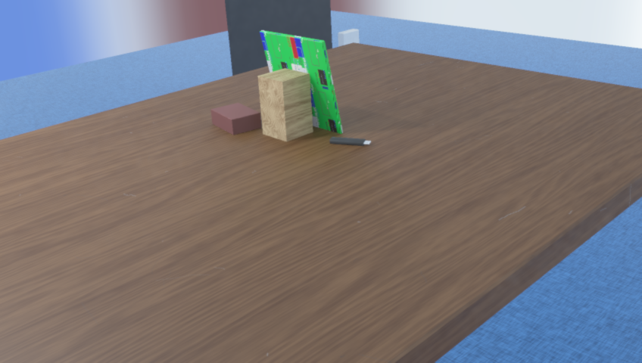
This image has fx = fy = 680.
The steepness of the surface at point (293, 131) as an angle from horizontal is 90 degrees.
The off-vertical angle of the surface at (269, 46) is 12 degrees.
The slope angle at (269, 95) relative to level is 90 degrees.
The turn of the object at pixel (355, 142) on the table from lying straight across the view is 18 degrees.
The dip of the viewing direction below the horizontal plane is 24 degrees.
